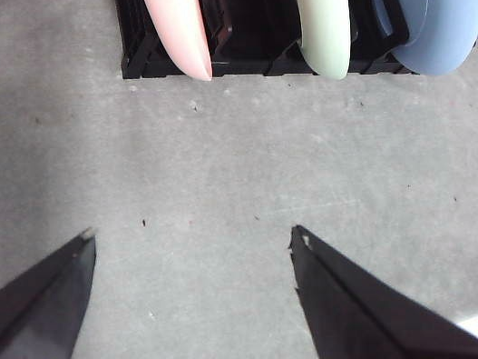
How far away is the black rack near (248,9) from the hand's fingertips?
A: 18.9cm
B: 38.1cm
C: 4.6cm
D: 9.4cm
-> B
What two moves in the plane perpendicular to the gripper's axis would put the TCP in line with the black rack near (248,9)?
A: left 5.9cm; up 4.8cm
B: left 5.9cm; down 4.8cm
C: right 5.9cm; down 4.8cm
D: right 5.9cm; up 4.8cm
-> D
